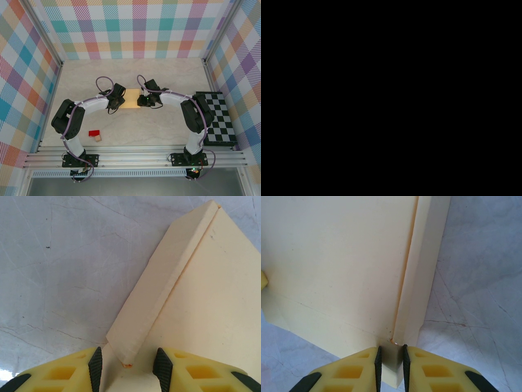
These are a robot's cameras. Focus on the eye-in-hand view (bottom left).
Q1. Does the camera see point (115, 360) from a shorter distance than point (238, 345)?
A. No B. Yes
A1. B

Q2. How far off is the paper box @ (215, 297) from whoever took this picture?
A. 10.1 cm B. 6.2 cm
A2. A

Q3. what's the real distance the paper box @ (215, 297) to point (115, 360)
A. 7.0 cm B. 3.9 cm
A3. A

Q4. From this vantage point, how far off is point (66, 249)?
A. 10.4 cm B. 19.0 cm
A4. A

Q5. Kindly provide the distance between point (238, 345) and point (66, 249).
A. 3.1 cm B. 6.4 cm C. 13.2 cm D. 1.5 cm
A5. C

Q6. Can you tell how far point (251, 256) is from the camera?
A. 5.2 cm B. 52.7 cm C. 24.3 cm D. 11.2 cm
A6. D

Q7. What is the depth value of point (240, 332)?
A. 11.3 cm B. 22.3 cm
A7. A

